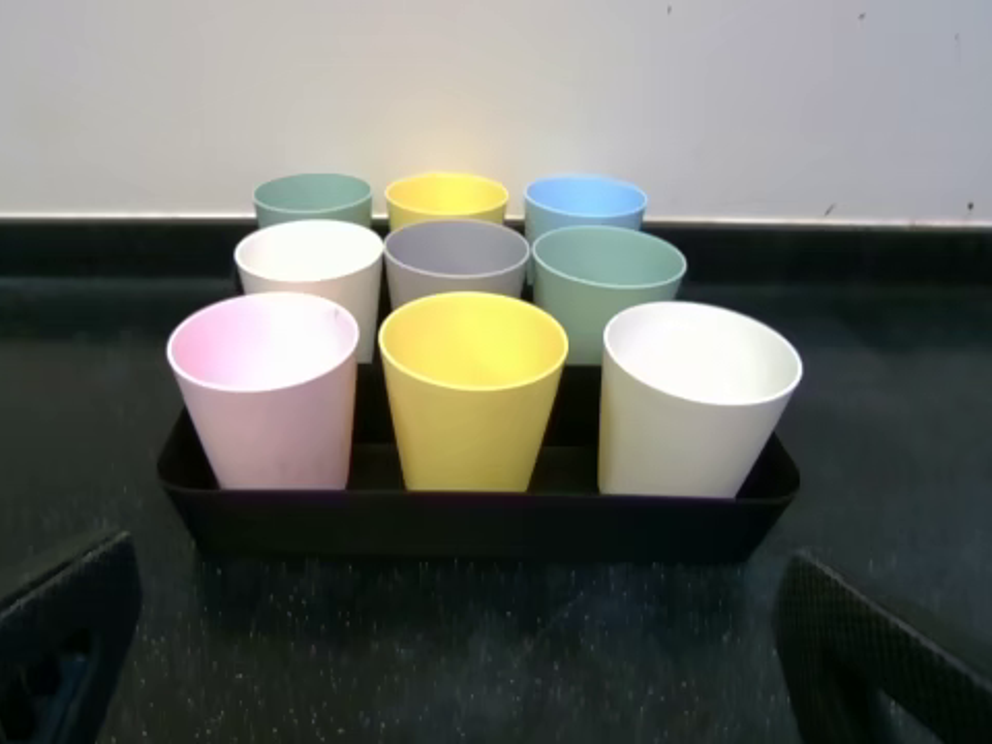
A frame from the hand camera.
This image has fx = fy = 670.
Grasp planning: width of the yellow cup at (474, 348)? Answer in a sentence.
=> The true width of the yellow cup at (474, 348) is 6.3 centimeters.
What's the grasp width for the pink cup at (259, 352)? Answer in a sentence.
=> In reality, the pink cup at (259, 352) is 6.6 centimeters wide.
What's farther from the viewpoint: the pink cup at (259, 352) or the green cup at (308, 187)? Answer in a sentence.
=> For the pink cup at (259, 352) versus the green cup at (308, 187), the deeper object is the green cup.
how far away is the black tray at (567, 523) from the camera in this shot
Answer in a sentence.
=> The depth at the black tray at (567, 523) is 26.3 centimeters.
